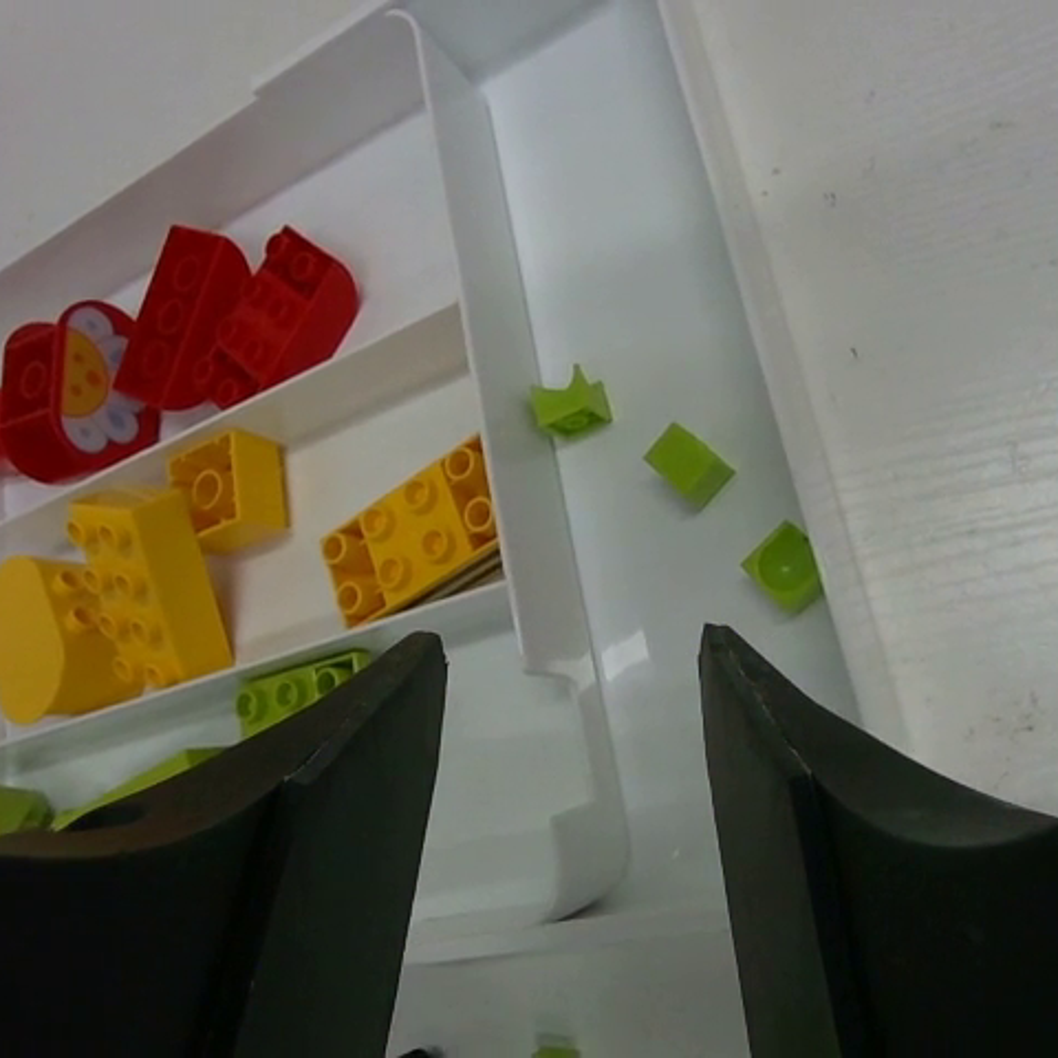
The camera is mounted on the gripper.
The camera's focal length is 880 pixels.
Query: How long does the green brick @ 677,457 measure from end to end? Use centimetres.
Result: 2.0 cm
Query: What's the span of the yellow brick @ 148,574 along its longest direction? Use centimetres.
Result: 6.1 cm
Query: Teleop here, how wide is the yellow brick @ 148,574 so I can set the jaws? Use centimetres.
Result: 3.6 cm
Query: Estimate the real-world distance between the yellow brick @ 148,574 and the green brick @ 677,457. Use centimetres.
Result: 16.5 cm
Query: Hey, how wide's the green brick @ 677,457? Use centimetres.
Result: 1.3 cm
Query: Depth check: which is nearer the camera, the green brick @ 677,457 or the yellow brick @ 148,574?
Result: the green brick
